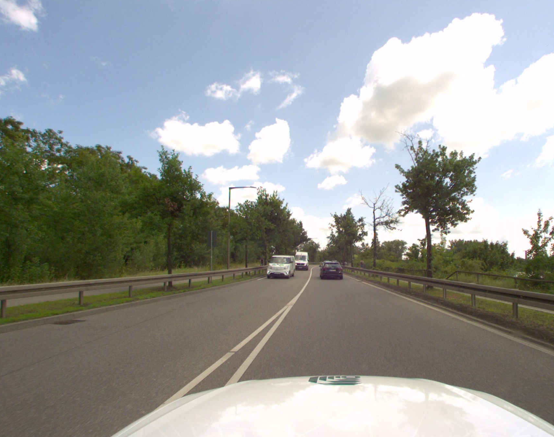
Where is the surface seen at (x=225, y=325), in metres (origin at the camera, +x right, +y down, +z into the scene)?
(-1.13, 2.48, 7.44)

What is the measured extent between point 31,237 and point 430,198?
1690 cm

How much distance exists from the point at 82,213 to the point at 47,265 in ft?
10.6

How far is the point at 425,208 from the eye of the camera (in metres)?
13.9

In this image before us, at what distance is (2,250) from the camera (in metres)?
15.4

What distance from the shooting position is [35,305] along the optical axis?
34.5 feet

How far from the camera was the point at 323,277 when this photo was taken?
23.3m

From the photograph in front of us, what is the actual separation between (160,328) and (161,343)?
1413mm

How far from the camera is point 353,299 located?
442 inches

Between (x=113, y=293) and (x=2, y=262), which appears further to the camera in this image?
(x=2, y=262)

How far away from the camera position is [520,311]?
736 centimetres

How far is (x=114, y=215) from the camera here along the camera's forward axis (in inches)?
787

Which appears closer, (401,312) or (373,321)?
(373,321)

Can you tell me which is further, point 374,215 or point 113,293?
point 374,215

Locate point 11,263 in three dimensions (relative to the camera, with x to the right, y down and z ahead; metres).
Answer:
(-11.09, 2.05, 15.53)

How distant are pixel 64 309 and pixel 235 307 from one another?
4.62 m

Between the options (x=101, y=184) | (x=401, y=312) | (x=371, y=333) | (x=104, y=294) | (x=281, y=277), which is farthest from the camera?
(x=281, y=277)

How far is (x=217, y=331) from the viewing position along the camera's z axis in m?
6.81

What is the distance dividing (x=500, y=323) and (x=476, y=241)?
20040mm

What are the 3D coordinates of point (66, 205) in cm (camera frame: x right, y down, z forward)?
(-1081, -55, 1906)

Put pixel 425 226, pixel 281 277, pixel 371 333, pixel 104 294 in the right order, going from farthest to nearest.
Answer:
pixel 281 277 > pixel 425 226 > pixel 104 294 > pixel 371 333

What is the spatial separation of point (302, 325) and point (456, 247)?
24.5m

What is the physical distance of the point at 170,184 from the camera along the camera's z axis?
1411 cm
